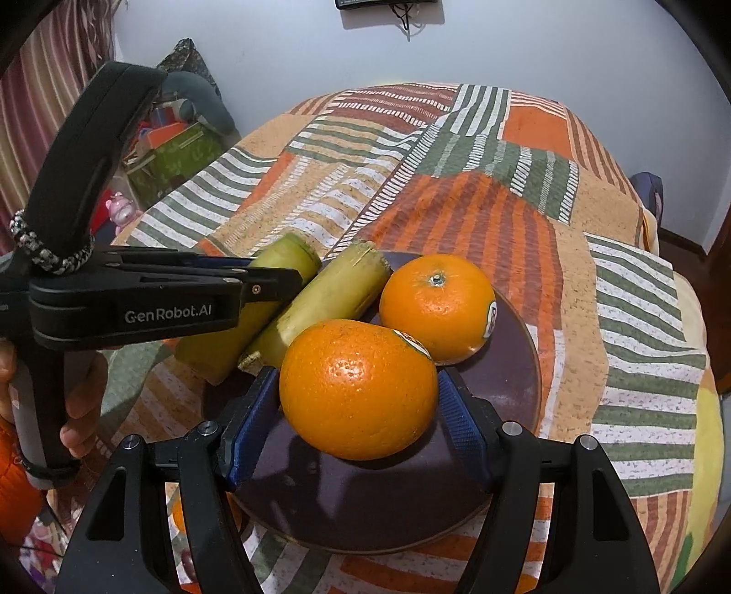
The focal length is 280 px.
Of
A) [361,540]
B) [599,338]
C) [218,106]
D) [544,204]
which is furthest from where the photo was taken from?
[218,106]

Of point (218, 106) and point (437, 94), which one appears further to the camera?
point (218, 106)

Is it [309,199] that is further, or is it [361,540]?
[309,199]

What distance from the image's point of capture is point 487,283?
13.6 centimetres

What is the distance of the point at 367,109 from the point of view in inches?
14.85

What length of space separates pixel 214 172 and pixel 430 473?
1.379 ft

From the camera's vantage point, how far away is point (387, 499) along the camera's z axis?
0.11 m

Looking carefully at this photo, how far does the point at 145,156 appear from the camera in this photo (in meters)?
0.96

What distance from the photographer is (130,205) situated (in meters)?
0.66

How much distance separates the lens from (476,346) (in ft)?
0.43

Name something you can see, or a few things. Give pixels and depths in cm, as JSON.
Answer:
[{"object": "dark plate", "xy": [516, 384], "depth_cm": 12.4}, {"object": "smaller orange", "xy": [437, 306], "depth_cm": 13.0}]

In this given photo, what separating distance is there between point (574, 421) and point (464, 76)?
48.93 inches

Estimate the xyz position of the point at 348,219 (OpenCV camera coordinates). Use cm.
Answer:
(-0.8, -7.8, 25.4)

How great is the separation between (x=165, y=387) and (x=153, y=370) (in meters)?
0.03

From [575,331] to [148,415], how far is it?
0.30 m

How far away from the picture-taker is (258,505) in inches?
4.13

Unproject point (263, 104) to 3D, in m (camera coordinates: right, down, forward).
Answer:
(-0.479, -1.012, 1.124)

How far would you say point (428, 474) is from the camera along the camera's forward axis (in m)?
0.11
